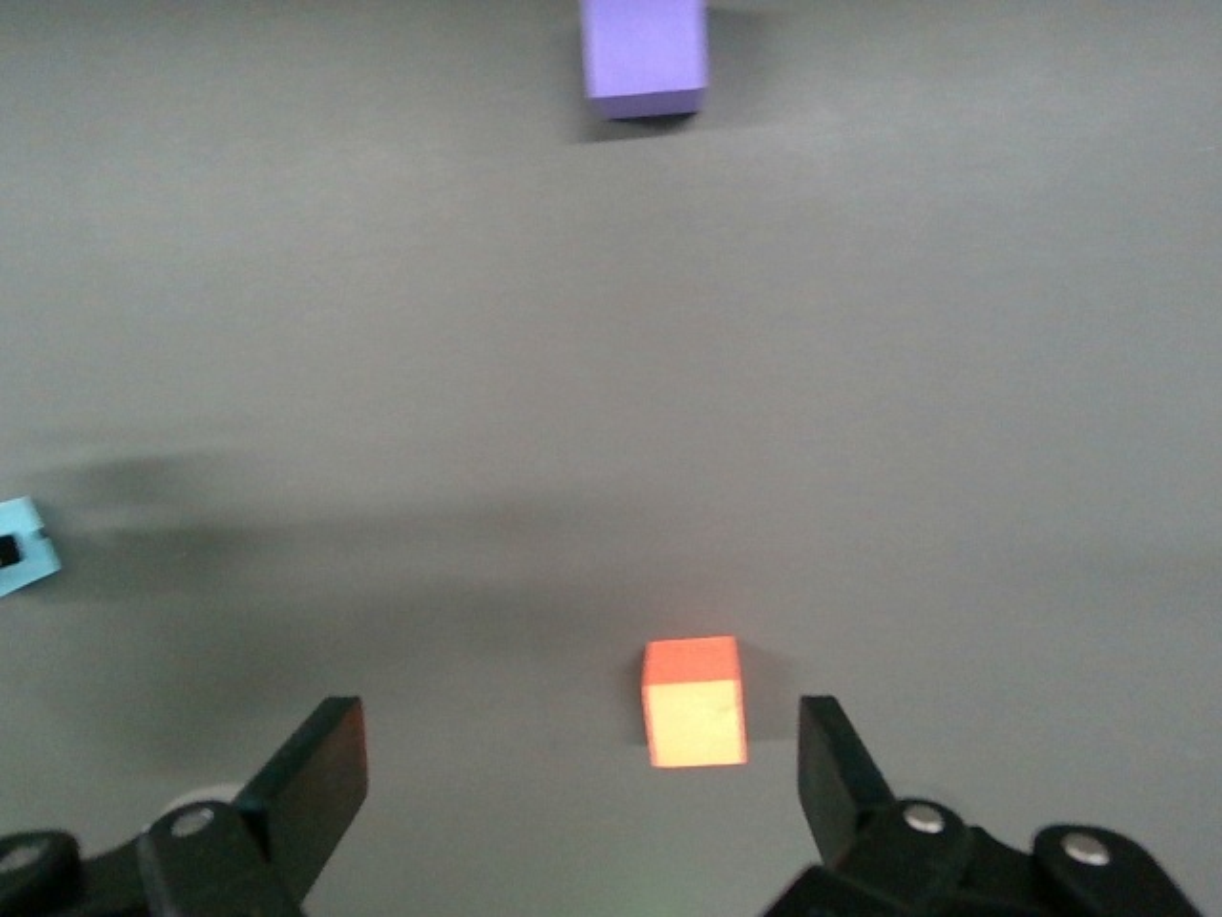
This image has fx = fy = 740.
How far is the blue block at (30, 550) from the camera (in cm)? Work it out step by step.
True span: about 6.2 cm
Edges: (30, 501), (30, 583)
Apparent span = 583 - 501 = 82 px
Distance from the camera = focal length * true span / apparent span = 740 * 6.2 / 82 = 56.0 cm
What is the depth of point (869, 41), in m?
0.432
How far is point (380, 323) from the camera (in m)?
0.499
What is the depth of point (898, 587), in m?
0.512
